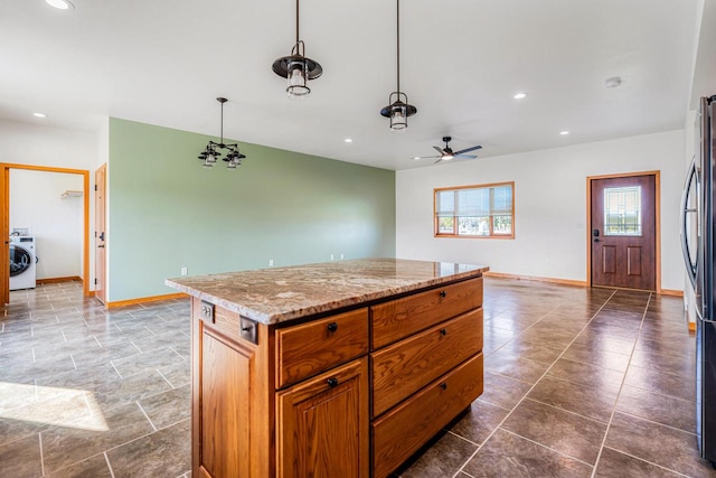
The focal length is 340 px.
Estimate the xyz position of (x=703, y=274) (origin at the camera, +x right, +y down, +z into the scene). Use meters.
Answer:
(1.63, 0.17, 1.61)

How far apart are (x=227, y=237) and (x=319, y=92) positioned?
10.3 ft

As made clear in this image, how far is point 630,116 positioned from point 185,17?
17.8 feet

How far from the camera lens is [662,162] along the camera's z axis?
17.8 feet

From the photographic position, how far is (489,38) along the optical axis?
8.98ft

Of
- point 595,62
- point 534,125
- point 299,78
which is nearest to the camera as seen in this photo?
point 299,78

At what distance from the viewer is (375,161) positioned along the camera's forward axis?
26.0 ft

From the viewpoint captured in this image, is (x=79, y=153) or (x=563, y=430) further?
(x=79, y=153)

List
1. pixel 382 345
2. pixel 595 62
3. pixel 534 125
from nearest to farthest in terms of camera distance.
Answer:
pixel 382 345 < pixel 595 62 < pixel 534 125

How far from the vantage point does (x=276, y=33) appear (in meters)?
2.66

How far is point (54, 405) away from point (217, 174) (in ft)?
13.4

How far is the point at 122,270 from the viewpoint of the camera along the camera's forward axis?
4.73 m

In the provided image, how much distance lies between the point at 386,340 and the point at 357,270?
0.66m

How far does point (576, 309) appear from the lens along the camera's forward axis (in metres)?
4.52

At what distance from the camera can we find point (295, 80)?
168 cm

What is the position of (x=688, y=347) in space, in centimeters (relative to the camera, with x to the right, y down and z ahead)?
(298, 98, 307)

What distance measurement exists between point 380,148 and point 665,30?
441 cm

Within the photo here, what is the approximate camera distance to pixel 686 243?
1870 millimetres

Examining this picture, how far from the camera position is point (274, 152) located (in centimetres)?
645

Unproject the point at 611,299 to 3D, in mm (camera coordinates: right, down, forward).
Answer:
(3790, 904, 5098)

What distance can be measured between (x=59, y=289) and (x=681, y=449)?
8282mm

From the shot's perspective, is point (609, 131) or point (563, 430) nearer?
point (563, 430)

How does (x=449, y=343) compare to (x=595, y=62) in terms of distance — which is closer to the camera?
(x=449, y=343)
